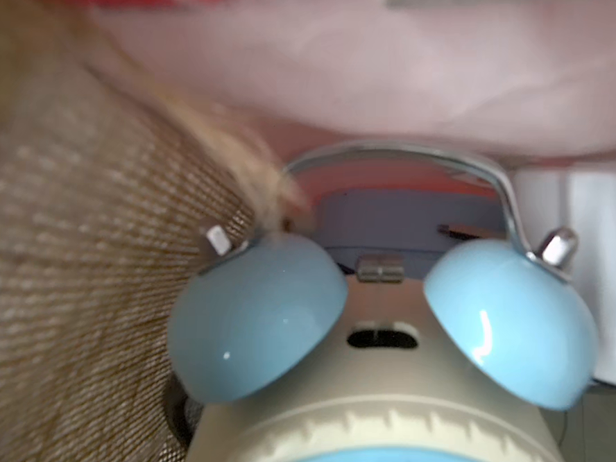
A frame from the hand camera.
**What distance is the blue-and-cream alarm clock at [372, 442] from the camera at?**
That's 2.8 inches.

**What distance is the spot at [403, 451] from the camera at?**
That's 2.8 inches.

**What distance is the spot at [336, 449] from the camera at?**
That's 2.9 inches.

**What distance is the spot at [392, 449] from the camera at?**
That's 2.8 inches.

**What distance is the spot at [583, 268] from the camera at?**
That's 3.8 inches.

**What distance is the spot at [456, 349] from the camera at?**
That's 3.6 inches.

